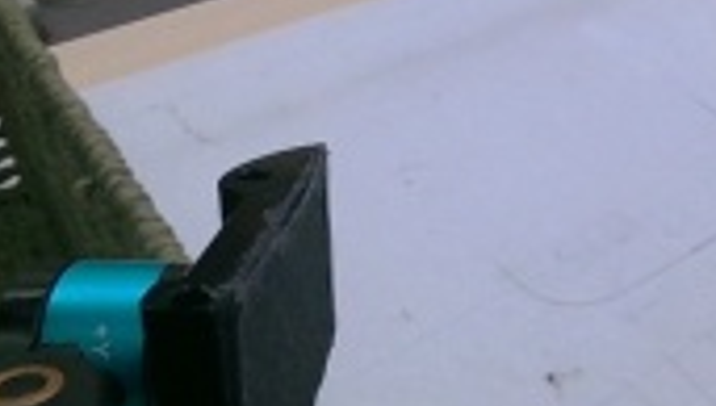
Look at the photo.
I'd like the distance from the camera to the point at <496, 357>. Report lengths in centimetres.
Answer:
31.5 centimetres
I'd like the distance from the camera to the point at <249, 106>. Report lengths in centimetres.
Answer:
42.2 centimetres
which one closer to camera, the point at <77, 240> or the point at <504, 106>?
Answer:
the point at <77, 240>
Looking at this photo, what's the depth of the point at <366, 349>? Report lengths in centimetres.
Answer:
31.9 centimetres
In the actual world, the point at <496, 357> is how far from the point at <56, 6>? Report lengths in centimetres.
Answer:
153.2 centimetres
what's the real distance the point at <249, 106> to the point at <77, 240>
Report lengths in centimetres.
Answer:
13.9 centimetres
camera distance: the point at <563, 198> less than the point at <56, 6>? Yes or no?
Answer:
yes
